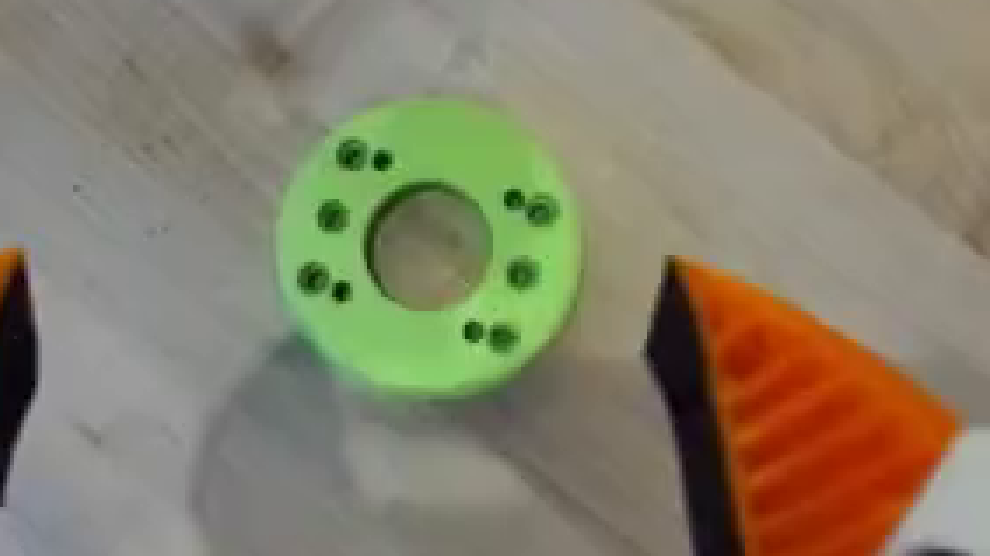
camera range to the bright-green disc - 39 cm
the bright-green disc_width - 9 cm
